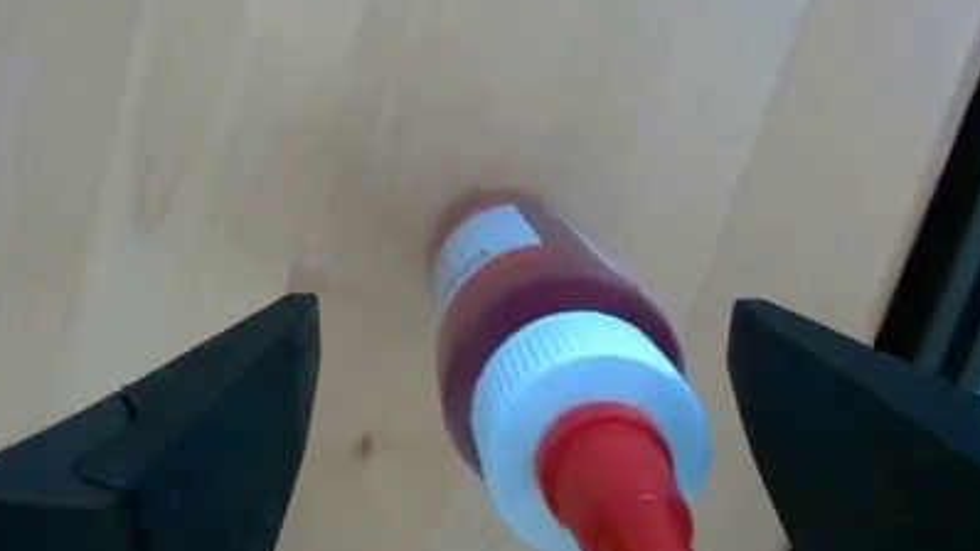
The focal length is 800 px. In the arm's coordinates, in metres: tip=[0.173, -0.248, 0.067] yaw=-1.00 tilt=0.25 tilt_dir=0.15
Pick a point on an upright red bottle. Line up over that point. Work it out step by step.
Upright red bottle: at (562, 387)
Going straight down, the gripper lands at: (521, 331)
Error right in the image ~ 0.002 m
Error up in the image ~ -0.001 m
Image right, in the arm's axes = (cos(yaw), sin(yaw)) = (cos(-1.00), sin(-1.00)) = (0.540, -0.841)
Image up, in the arm's axes = (-sin(yaw), cos(yaw)) = (0.841, 0.540)
Move = error right * image right + error up * image up = 0.002 * (0.540, -0.841) + (-0.001) * (0.841, 0.540) = (0.000, -0.002) m
Goal = tip + move = (0.173, -0.248) + (0.000, -0.002) = (0.173, -0.250) m
Distance to move = sqrt(0.000**2 + (-0.002)**2) = 0.002 m
Already lined up (within 0.02 m)? 0.002 < 0.02, so yes
